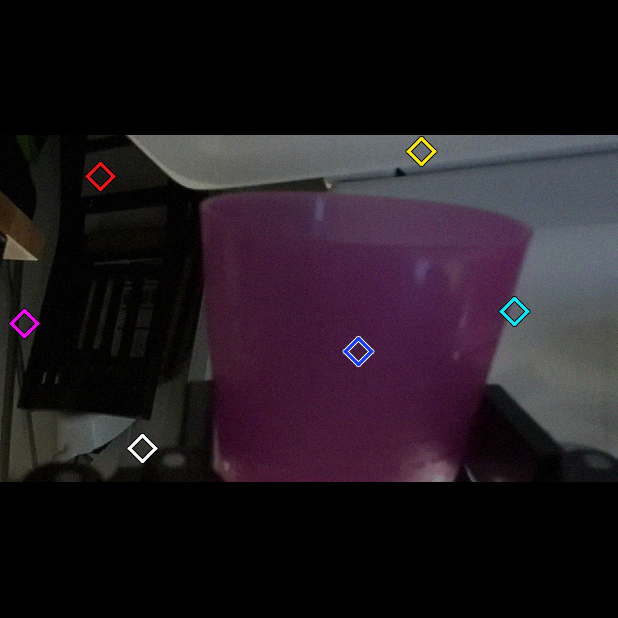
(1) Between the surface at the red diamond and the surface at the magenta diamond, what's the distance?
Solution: ~0.43 meters.
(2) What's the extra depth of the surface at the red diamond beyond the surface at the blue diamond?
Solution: ~1.48 meters.
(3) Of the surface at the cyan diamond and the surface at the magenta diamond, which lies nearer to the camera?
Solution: The surface at the cyan diamond.
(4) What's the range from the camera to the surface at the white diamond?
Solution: ~1.40 meters.
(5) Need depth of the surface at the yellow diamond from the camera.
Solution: ~0.23 meters.
